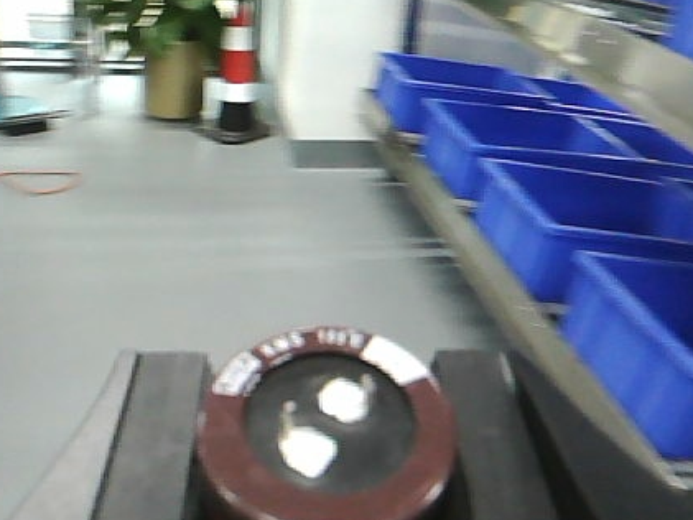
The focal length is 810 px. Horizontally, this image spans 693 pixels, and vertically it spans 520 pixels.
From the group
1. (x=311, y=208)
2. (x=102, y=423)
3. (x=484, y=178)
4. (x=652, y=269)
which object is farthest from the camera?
(x=311, y=208)

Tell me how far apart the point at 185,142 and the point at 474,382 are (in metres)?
2.933

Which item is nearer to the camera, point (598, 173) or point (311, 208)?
point (598, 173)

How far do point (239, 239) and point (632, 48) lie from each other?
132.4 cm

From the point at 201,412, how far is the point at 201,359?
1.2cm

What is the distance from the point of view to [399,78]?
234.5 centimetres

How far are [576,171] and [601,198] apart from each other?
95 mm

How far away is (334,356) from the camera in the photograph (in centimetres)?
11.1

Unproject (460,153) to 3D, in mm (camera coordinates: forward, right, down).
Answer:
(2017, 282, -263)

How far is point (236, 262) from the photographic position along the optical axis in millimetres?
2198

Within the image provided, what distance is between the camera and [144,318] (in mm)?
1927

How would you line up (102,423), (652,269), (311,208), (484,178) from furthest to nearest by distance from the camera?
1. (311,208)
2. (484,178)
3. (652,269)
4. (102,423)

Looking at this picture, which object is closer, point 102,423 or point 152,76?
point 102,423

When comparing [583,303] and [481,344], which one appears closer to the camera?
[583,303]

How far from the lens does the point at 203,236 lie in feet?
7.593

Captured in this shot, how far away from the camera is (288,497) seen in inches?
3.77

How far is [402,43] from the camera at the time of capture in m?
2.697

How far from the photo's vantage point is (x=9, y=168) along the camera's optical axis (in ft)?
8.604

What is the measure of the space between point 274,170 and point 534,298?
1.343m

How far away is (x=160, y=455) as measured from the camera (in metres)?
0.100

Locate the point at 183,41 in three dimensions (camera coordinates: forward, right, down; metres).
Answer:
(2.962, -0.604, -0.809)

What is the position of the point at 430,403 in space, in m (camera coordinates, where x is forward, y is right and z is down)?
(0.106, 0.011, 0.018)

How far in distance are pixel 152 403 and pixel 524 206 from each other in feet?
5.283
